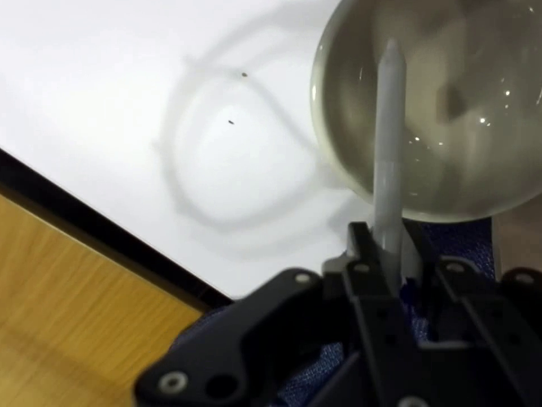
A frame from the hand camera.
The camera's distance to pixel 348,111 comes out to 20.1 cm.
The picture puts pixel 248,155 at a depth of 26.8 cm.
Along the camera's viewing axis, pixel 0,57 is 25.9 cm out.
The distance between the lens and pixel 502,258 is 23.9 cm.
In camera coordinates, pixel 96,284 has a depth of 34.6 cm.
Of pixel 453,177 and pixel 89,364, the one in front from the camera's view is pixel 453,177.
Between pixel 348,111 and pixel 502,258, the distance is 13.3 cm.
